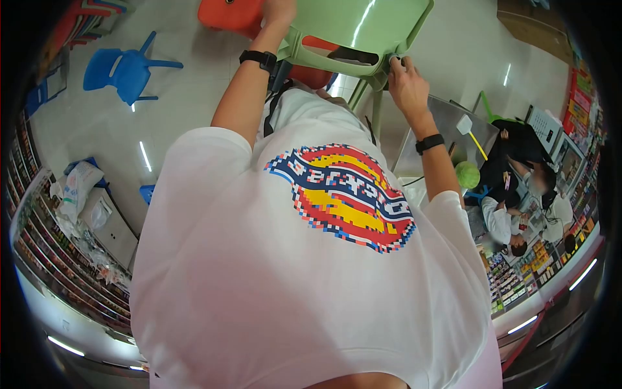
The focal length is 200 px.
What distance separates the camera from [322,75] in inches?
26.15

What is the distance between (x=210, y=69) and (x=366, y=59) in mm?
1073

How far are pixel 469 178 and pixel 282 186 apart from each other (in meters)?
1.21

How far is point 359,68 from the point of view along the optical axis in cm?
39.6

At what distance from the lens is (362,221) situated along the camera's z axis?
21.8 cm

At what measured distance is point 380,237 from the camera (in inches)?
8.67

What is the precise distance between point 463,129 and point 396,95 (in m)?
0.86

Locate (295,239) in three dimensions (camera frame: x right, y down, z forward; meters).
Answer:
(-0.014, 0.045, 0.182)

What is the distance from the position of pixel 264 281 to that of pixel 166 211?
13.5cm

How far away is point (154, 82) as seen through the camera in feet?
3.37

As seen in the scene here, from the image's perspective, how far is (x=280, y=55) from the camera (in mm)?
402

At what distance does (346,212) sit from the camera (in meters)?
0.22

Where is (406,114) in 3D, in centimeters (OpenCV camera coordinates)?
(22.1, -17.6, 39.2)

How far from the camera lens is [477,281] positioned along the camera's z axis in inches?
7.09

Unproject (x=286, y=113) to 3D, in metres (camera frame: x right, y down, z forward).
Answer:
(-0.053, -0.178, 0.428)

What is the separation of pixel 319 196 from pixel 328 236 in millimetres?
56

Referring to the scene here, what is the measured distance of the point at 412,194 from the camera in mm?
1126

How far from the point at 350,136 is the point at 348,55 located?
325 mm
